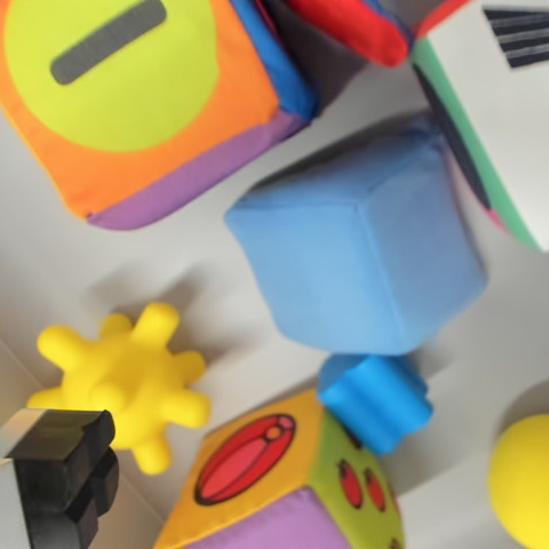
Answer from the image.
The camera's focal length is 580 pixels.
What's the minimum gripper opening that fits around the soft blue cube located at (356,246)? Tell me briefly.
9.3 centimetres
Camera-wise, the soft blue cube located at (356,246) or the lime circle located at (127,92), which is closer? Answer in a sentence.
The nearer one is the lime circle.
depth of the yellow spiky ball located at (127,378)
Answer in a sentence.
I'd estimate 23.1 centimetres.
